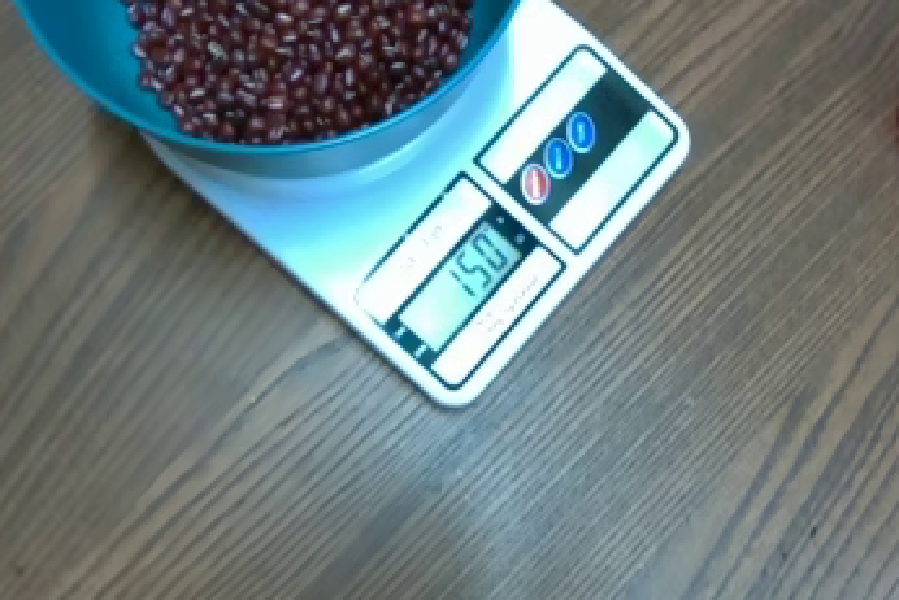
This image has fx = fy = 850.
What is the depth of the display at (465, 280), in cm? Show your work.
True size ≈ 5.2 cm
Opposite edges: (416, 337), (503, 237)
Apparent size = sqrt((503 - 416)^2 + (337 - 237)^2) = 133 px
Depth = focal length * true size / apparent size = 850 * 5.2 / 133 = 33.2 cm
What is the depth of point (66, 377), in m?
0.34
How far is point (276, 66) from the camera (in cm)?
29.8
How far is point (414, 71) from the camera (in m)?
0.30
